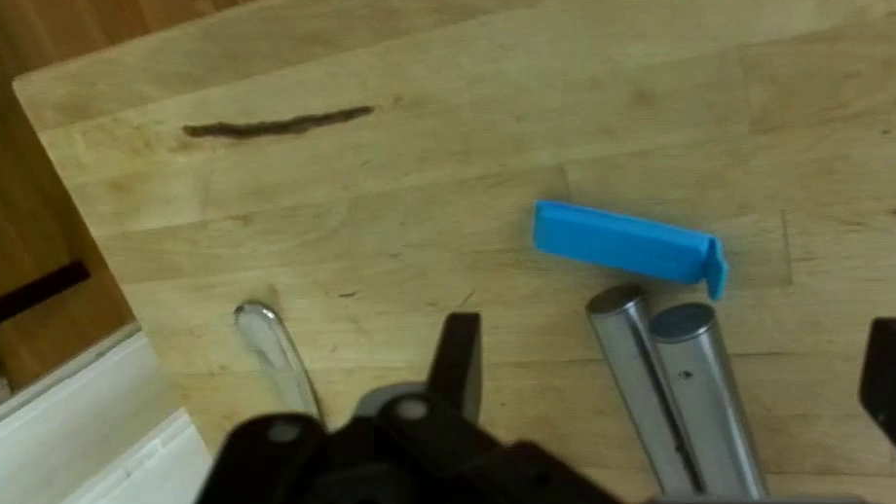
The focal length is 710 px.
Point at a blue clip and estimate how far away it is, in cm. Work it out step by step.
Position in the image: (644, 247)
Endpoints: (535, 215), (727, 272)
Size in the image = sqrt((727 - 535)^2 + (272 - 215)^2) = 200 px
True size: about 5.9 cm
Distance from the camera = focal length * true size / size in the image = 710 * 5.9 / 200 = 20.9 cm
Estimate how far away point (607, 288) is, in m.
0.23
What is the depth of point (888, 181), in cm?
18.6
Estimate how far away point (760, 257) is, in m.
0.21
